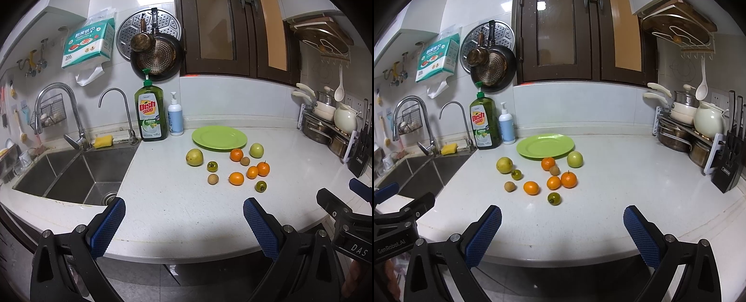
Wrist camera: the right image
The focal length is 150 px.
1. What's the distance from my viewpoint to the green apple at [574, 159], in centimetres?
Around 42.8 cm.
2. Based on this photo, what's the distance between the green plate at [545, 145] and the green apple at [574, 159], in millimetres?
Around 194 mm.
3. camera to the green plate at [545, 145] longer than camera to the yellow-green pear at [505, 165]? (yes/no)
Yes.
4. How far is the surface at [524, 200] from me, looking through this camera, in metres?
Around 0.323 m.
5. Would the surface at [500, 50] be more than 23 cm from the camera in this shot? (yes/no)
Yes.
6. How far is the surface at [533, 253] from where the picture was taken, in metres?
Around 0.203 m.
